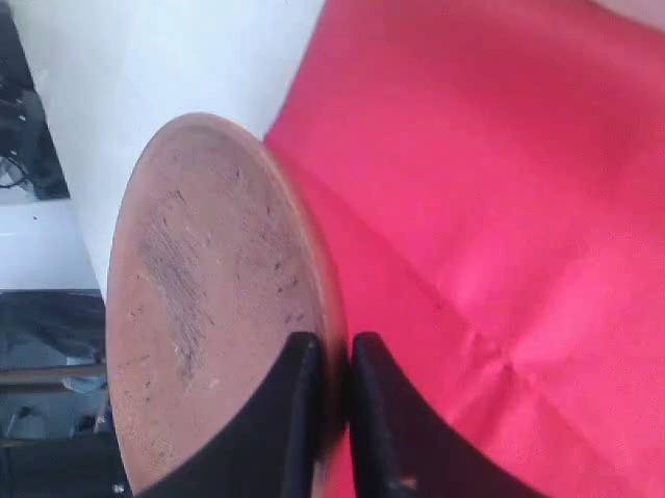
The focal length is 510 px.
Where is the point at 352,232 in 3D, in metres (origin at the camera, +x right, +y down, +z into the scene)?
(0.012, -0.010, 0.305)

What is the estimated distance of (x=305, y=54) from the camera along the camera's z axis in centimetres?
33.1

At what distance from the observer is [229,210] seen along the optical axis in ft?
0.507

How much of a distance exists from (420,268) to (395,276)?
0.018 m

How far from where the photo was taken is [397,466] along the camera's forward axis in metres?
0.070

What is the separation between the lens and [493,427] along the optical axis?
23.1cm

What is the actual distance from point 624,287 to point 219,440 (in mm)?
172

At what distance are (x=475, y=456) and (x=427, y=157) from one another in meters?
0.209

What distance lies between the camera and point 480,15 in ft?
0.786

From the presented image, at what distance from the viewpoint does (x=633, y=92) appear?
18.9 cm

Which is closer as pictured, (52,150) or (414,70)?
(414,70)

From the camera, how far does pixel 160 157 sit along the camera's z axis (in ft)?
0.583

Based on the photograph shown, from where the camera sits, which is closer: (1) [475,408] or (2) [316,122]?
(1) [475,408]

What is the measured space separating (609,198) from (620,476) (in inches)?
4.05

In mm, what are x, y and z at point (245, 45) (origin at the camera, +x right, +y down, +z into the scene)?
(-72, -168, 417)

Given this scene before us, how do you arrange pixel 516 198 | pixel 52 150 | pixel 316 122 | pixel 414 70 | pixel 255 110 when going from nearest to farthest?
pixel 516 198
pixel 414 70
pixel 316 122
pixel 255 110
pixel 52 150

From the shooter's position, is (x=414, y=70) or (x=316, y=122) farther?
(x=316, y=122)

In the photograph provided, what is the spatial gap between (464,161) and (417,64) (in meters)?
0.062

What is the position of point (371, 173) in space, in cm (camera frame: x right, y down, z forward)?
(2.2, -4.4, 29.5)

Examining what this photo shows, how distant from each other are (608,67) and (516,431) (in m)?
0.152

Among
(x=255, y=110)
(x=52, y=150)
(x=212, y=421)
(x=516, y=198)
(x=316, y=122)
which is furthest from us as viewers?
(x=52, y=150)

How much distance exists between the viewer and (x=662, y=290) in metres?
0.184

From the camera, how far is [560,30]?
20.9cm
